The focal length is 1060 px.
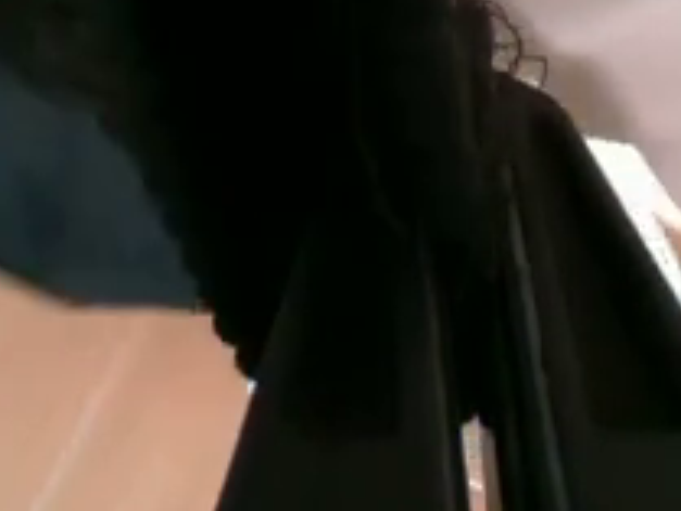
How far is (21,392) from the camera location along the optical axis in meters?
1.195

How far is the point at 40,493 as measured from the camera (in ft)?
3.939

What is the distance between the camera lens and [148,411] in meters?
1.254

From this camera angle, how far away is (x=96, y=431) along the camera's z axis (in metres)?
1.228

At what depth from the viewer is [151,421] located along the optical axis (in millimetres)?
1253
